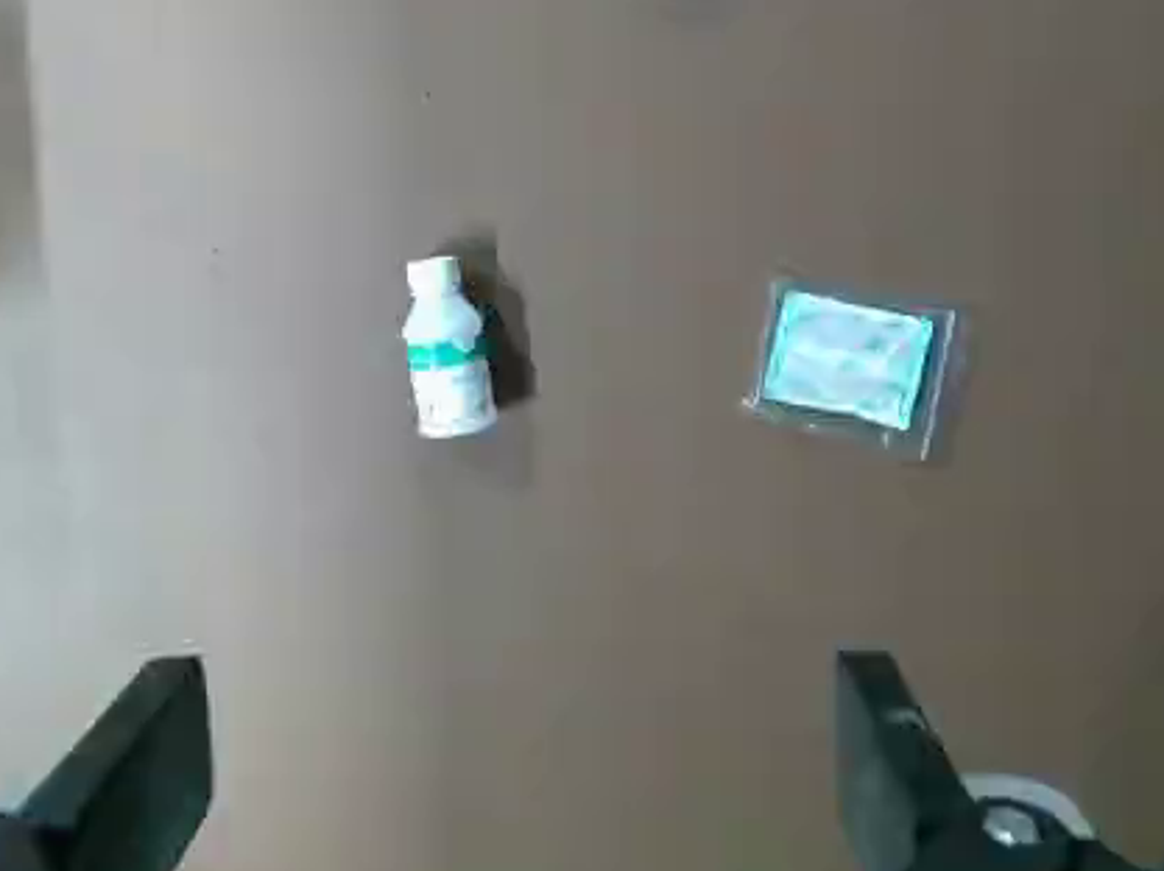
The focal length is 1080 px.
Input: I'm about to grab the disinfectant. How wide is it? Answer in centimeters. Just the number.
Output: 4.2
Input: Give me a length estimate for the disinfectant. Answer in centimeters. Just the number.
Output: 10.0
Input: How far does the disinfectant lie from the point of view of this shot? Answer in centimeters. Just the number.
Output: 60.1
